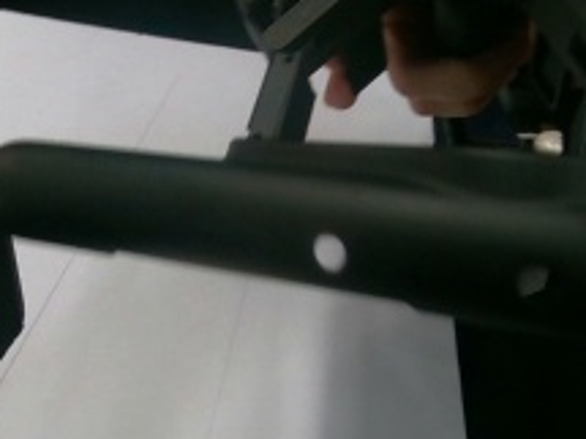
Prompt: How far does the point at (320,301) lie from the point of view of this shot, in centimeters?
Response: 30.6 cm

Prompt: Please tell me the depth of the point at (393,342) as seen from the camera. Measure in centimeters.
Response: 29.2 cm

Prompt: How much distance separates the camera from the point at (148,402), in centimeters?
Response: 24.7 cm

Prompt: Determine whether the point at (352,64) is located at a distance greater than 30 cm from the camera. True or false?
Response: false

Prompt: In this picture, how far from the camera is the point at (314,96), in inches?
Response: 7.3 in

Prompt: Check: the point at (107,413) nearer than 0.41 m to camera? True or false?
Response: true

